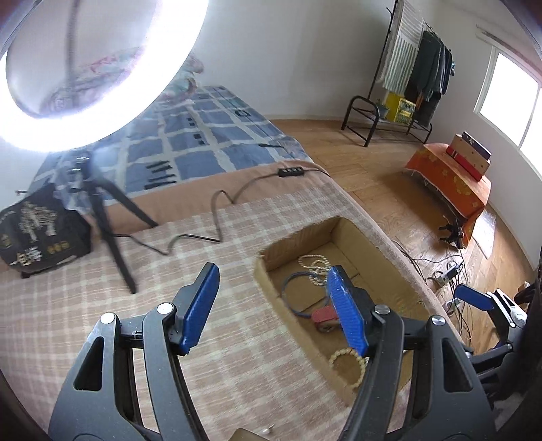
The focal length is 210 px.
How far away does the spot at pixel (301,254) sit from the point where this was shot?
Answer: 13.2 inches.
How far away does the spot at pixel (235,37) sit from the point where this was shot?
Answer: 39.7 inches.
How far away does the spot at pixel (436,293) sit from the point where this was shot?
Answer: 26.7 inches.
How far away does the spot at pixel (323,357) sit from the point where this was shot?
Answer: 7.0 inches.
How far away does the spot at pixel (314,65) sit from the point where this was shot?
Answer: 55.5 inches.
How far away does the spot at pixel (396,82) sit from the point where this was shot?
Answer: 53.8 inches.
